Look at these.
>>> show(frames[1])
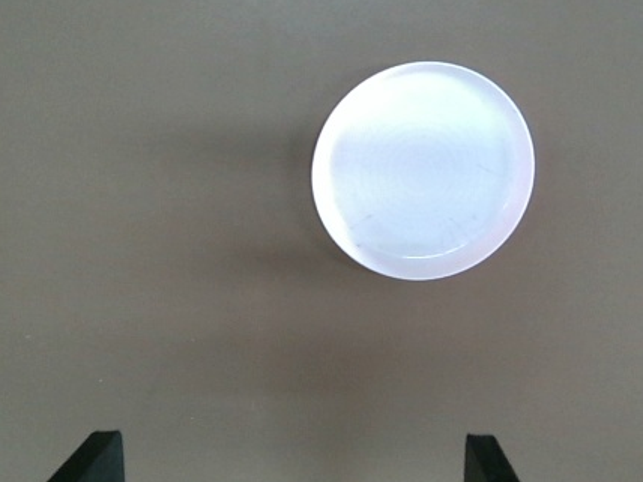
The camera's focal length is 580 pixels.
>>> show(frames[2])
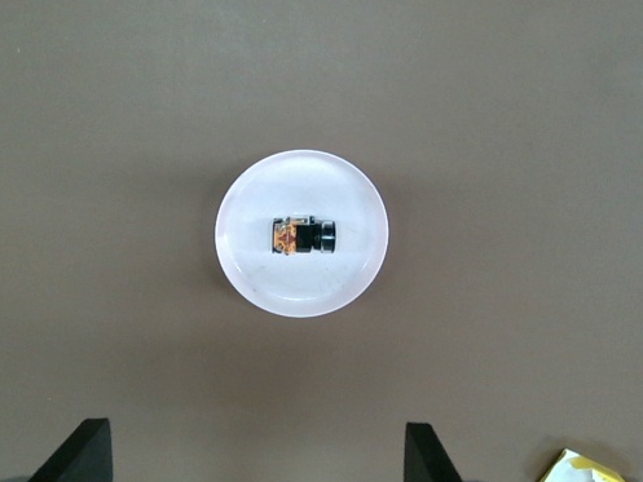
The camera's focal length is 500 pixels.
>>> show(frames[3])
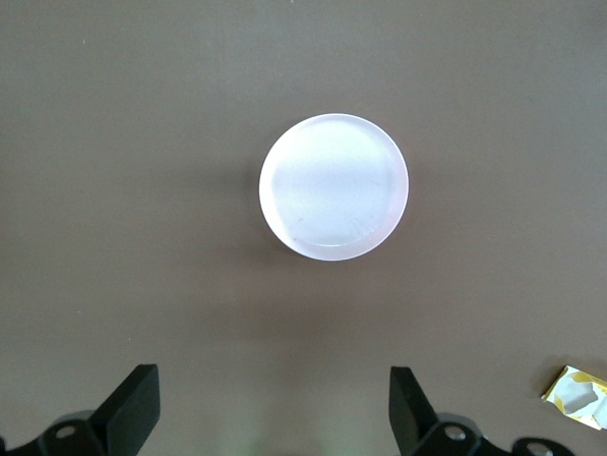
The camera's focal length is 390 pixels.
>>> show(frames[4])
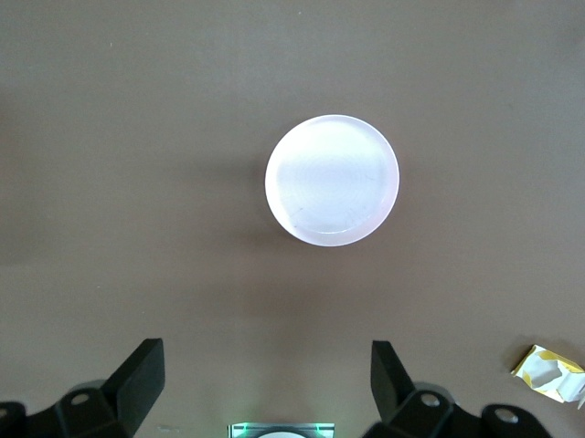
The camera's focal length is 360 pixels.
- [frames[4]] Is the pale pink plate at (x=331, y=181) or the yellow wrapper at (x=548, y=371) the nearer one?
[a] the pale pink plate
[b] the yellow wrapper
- a
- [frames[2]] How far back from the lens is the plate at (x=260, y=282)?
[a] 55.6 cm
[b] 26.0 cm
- a
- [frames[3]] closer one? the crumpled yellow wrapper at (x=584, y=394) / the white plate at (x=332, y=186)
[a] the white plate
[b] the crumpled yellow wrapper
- a
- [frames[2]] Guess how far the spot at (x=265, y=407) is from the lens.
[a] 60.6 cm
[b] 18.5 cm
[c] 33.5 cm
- a
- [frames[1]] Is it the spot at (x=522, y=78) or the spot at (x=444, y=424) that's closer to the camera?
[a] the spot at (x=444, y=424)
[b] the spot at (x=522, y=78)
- b
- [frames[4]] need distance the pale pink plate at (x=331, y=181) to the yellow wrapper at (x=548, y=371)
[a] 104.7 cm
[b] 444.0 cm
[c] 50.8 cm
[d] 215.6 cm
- c
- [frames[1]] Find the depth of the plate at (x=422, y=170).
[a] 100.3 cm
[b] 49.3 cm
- b
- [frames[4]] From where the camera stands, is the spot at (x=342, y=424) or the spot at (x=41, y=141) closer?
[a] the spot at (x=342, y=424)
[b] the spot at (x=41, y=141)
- b
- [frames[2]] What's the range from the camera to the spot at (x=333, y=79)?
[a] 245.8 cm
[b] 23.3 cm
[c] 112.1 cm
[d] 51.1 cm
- d
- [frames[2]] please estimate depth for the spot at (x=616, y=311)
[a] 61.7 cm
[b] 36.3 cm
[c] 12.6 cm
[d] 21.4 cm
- a
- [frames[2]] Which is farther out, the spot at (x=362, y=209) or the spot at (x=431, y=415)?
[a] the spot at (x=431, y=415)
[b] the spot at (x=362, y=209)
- a
